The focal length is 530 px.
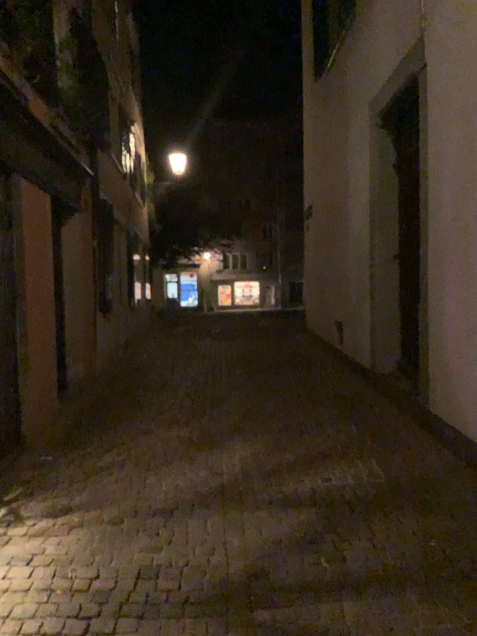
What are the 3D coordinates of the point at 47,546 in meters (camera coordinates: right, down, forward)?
(-0.95, 1.18, 2.68)

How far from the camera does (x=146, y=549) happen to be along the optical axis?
2.68 meters

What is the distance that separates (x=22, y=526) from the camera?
288cm

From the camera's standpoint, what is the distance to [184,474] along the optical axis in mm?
3629

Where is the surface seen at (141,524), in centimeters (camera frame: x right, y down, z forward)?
(-53, 117, 293)

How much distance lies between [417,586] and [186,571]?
103cm

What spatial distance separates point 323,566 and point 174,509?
3.26ft

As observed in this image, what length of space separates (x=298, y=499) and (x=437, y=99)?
3015mm

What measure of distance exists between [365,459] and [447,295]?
1.37 metres

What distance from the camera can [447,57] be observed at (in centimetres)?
382

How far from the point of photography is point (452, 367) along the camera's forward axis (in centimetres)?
389

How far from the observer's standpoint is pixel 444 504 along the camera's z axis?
120 inches

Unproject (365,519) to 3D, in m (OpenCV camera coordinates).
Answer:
(0.70, 1.13, 2.91)

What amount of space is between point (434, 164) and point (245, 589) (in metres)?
3.27

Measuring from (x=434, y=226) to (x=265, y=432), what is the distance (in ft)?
7.06

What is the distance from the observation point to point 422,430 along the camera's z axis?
14.1ft

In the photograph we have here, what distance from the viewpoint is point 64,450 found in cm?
405

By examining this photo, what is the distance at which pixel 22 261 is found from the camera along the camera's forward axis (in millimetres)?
4090
